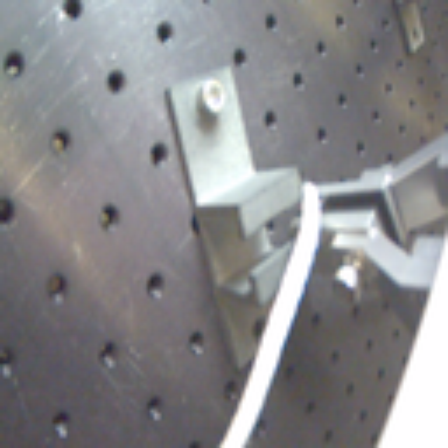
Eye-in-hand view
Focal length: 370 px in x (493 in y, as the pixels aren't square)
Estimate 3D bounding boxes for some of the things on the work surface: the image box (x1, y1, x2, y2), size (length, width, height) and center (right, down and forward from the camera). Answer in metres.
silver metal bracket: [168, 70, 301, 368], [0.084, 0.028, 0.028], [0.009, -0.001, 0.131] m

